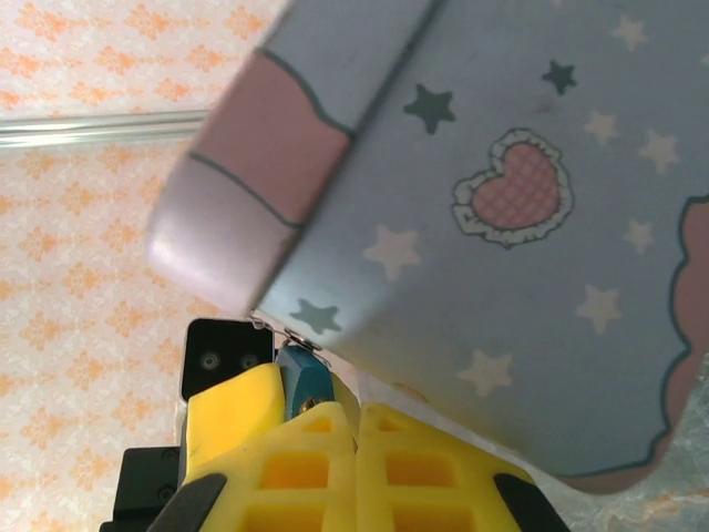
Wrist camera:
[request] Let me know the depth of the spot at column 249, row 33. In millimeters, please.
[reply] It's about 619 mm away.
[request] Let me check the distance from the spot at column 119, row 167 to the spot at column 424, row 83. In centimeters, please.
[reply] ~81.0 cm
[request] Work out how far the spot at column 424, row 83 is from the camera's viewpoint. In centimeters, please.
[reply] The camera is 7.0 cm from the spot at column 424, row 83.
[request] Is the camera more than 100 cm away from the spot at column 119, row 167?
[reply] No.
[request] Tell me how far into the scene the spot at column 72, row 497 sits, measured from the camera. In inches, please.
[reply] I'd say 24.3 in.
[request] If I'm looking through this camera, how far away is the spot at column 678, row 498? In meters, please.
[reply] The depth is 0.142 m.
